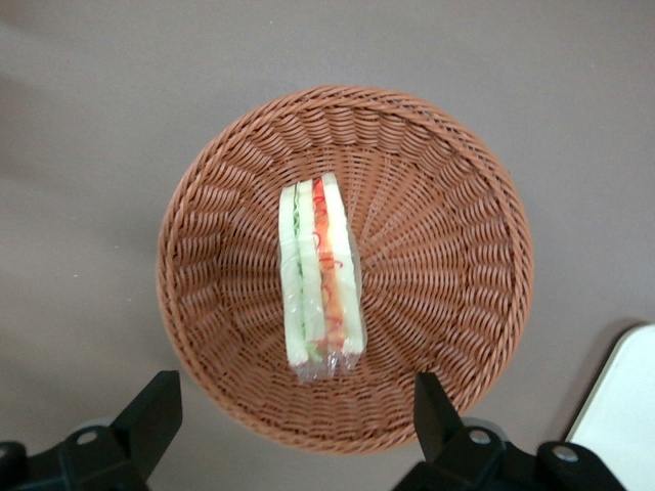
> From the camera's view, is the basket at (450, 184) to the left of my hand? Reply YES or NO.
NO
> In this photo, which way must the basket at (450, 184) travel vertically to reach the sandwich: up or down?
down
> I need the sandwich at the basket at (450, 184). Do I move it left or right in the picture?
right
